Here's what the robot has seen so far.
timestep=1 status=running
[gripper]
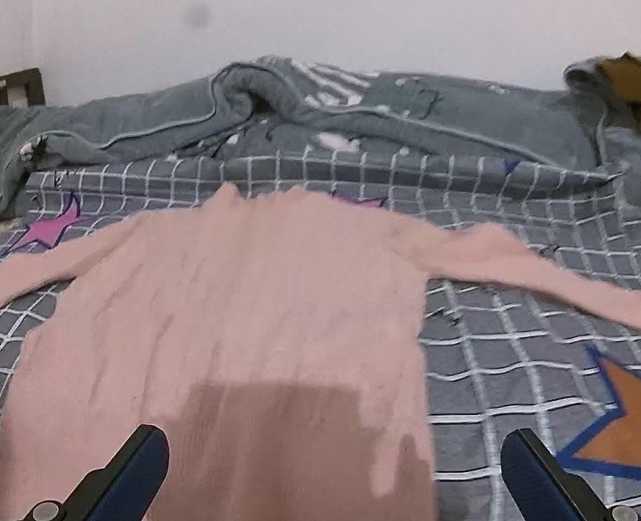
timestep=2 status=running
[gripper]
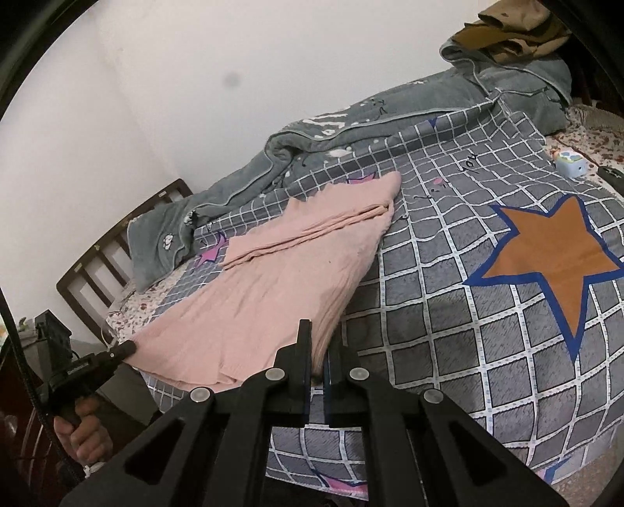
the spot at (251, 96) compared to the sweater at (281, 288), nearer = sweater at (281, 288)
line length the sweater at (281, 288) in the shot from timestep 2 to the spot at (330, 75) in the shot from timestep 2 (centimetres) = 90.4
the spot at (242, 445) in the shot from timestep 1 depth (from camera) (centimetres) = 20.7
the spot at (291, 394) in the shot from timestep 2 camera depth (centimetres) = 7.3
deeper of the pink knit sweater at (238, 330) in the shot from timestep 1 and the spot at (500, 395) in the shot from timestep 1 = pink knit sweater at (238, 330) in the shot from timestep 1
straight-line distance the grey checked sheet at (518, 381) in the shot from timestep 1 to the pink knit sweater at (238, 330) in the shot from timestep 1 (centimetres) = 20.7
